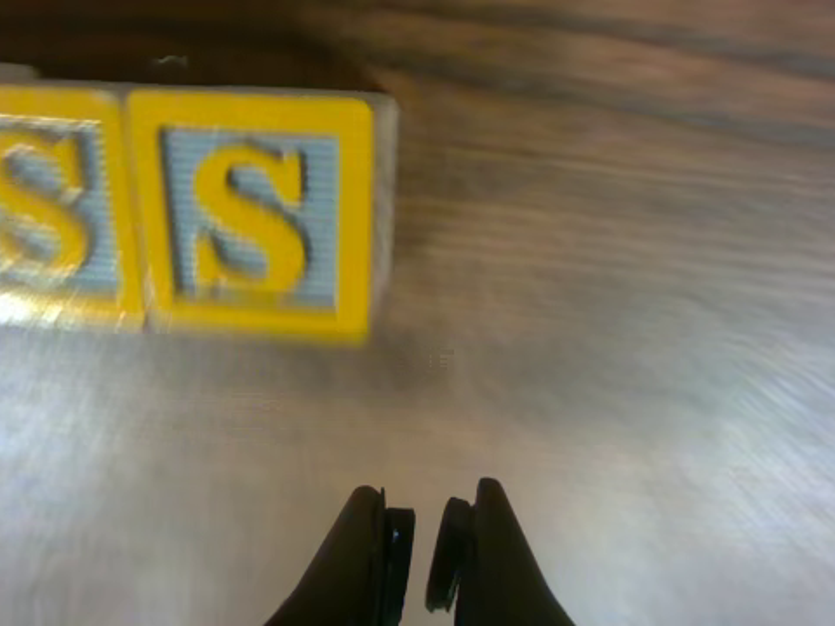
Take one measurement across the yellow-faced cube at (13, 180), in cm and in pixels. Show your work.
Physical size ≈ 3.2 cm
Edges: (4, 86), (28, 323)
Apparent size = √((28 - 4)² + (323 - 86)²) = 238 px
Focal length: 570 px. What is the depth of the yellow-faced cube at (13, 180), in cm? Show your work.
Distance = focal length · physical size / apparent size = 570 · 3.2 / 238 = 7.7 cm
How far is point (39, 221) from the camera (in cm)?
7.5
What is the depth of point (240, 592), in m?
0.14
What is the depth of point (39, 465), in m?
0.13
